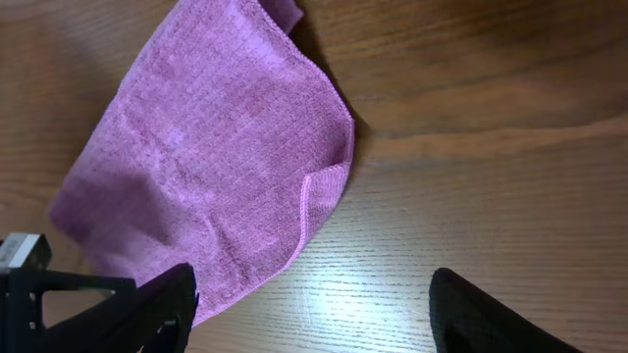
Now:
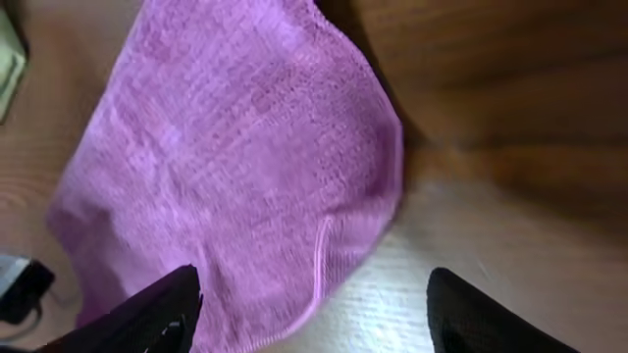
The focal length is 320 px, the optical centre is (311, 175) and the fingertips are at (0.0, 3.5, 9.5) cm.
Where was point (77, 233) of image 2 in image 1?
[87, 224]
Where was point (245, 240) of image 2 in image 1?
[246, 210]
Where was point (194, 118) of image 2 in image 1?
[197, 121]
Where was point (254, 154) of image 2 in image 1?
[249, 146]
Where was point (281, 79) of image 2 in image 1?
[267, 92]
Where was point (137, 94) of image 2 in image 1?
[145, 103]
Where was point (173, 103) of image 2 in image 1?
[176, 110]
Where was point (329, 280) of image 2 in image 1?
[311, 226]
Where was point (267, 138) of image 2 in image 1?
[258, 134]
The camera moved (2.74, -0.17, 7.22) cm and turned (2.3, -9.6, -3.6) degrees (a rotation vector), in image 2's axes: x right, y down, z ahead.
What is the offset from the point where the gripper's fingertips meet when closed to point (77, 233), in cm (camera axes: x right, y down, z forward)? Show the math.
Same point in image 1: (87, 224)
Lens distortion: small
With the camera's turn undone = (87, 224) rotated by (-2.3, 9.6, 3.6) degrees = (155, 221)
Shift in x = 155 - 77 = 78 px
Pixels from centre = 155 - 311 = -156 px
Depth = (focal length · move right - pixels from centre · move ahead) / shift = (320 · 2.74 - (-156) · 7.22) / 78 = (876.8 - (-1126.32)) / 78 = 2003.12 / 78 = 25.7 cm
Right of the camera ≈ -19.1 cm
Down from the camera ≈ 4.8 cm
From the fingertips = (right, down, depth) - fingertips = (-19.1, 4.8, 25.7) - (0.0, 3.5, 9.5) = (-19.1, 1.3, 16.2) cm
Would the fingertips close on that exact spot? no
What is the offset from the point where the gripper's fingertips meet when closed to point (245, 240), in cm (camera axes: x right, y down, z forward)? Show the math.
Same point in image 1: (246, 210)
Lens distortion: small
With the camera's turn undone = (246, 210) rotated by (-2.3, 9.6, 3.6) degrees = (298, 220)
Shift in x = 298 - 245 = 53 px
Pixels from centre = 298 - 311 = -13 px
Depth = (focal length · move right - pixels from centre · move ahead) / shift = (320 · 2.74 - (-13) · 7.22) / 53 = (876.8 - (-93.86)) / 53 = 970.66 / 53 = 18.3 cm
Right of the camera = (x - centre x) · depth / focal length = (245 - 311) · 18.3 / 320 = -3.8 cm
Down from the camera = (y - centre y) · depth / focal length = (240 - 175) · 18.3 / 320 = 3.7 cm
From the fingertips = (right, down, depth) - fingertips = (-3.8, 3.7, 18.3) - (0.0, 3.5, 9.5) = (-3.8, 0.2, 8.8) cm
Would the fingertips close on that exact spot? no
